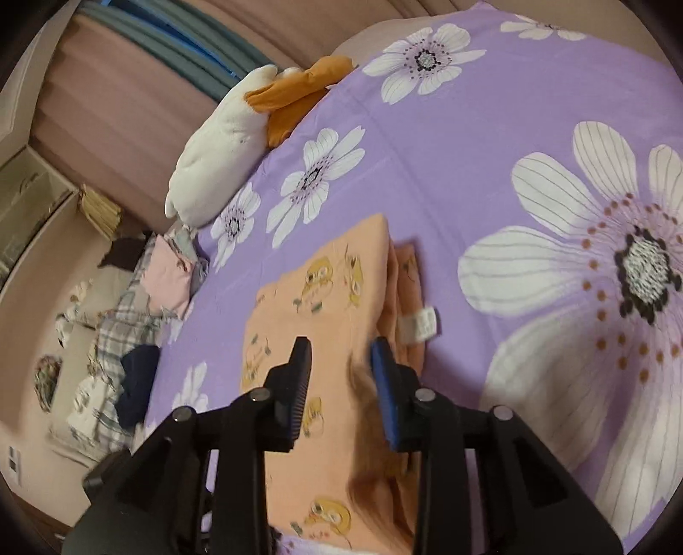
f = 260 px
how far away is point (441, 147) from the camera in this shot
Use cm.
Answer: About 23.1 cm.
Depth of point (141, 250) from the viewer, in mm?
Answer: About 1286 mm.
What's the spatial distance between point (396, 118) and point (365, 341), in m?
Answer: About 0.348 m.
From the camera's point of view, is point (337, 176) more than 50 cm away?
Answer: No.
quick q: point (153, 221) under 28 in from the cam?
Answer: No.
